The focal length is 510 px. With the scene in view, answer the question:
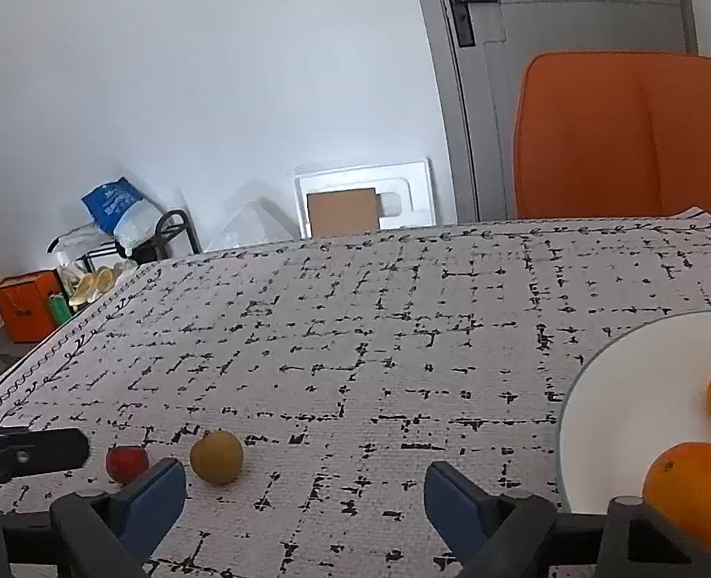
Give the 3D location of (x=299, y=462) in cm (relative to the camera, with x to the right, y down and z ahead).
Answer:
(-2.7, 8.5, 24.2)

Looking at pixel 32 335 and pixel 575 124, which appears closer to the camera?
pixel 575 124

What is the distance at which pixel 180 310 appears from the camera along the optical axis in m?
0.438

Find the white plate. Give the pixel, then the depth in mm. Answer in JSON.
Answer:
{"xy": [635, 365], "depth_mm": 215}

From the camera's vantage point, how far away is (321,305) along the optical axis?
0.386 metres

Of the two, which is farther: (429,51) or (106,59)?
(106,59)

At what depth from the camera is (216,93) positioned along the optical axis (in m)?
1.696

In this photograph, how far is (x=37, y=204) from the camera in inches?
80.27

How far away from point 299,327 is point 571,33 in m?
1.475

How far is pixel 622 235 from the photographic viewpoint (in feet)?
1.349

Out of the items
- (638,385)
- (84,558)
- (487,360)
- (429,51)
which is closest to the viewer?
(84,558)

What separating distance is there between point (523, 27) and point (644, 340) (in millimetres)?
1482

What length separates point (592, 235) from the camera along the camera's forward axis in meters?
0.423

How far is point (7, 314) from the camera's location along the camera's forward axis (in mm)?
2206

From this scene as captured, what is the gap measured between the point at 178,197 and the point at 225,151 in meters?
0.289

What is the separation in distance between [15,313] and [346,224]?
174.6 centimetres

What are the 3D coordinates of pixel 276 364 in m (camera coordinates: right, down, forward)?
(-0.049, 0.047, 0.321)

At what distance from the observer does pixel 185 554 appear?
198 mm
